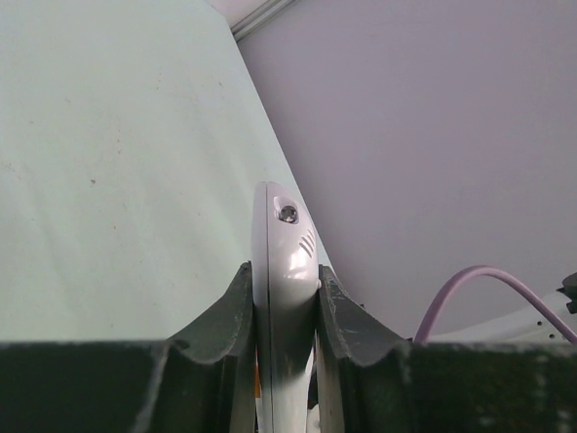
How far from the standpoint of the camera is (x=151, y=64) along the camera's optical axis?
1.709 feet

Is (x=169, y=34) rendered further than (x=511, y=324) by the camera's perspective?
Yes

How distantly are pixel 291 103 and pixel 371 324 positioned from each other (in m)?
0.869

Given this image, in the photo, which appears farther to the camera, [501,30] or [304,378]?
[501,30]

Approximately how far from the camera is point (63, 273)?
28.8 cm

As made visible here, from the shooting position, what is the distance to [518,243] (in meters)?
0.728

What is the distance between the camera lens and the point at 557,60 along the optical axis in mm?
693

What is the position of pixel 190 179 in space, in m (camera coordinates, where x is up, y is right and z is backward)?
(0.047, -0.125, -0.491)

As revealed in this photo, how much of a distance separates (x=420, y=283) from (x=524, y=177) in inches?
11.48

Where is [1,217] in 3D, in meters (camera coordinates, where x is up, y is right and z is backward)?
(-0.001, -0.200, -0.265)

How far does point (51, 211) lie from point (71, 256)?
0.131ft

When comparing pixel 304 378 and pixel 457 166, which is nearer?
pixel 304 378

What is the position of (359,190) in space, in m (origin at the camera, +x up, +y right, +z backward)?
(0.058, 0.159, -0.851)

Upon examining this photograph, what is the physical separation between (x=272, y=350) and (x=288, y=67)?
0.893 meters

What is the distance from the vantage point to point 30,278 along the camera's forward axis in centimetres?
26.5

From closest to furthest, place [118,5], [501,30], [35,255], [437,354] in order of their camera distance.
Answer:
[437,354]
[35,255]
[118,5]
[501,30]

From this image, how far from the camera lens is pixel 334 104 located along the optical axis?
0.867 meters

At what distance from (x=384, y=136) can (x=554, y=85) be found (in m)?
0.321

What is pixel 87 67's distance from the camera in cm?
40.7

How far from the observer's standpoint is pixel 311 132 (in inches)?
35.09

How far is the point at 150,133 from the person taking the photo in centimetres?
45.7

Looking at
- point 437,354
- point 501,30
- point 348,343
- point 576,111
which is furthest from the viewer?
point 501,30

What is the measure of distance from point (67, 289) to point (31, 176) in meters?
0.094
